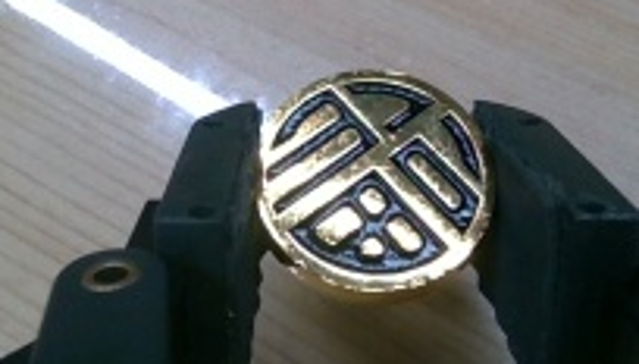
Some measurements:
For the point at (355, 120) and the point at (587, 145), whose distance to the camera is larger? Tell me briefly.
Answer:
The point at (587, 145), it's more distant.
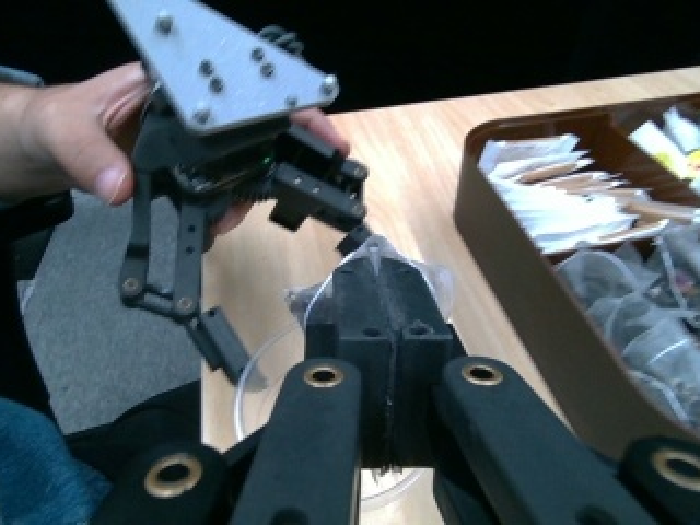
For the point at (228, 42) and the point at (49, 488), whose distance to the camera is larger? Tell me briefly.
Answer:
The point at (49, 488), it's more distant.
